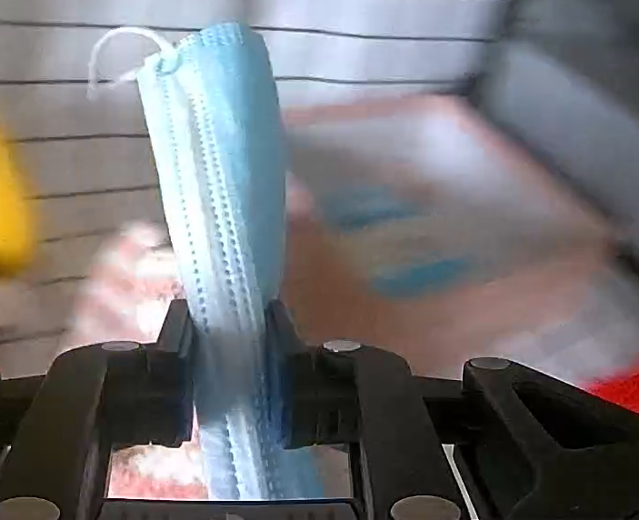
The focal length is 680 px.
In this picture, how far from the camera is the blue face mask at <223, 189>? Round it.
13 cm

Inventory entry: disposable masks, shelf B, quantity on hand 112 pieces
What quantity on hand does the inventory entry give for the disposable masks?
The entry gives 112 pieces on hand.

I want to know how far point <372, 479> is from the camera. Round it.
7 cm

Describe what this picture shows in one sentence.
A black gripper holds a folded light blue face mask with a white ear loop, in front of a blurry background with some pink, yellow and red items.

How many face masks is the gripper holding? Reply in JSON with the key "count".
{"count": 1}

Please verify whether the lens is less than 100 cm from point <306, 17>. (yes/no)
yes

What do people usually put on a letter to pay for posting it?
A postage stamp

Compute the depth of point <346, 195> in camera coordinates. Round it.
42 cm

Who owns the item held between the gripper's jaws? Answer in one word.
Unknown

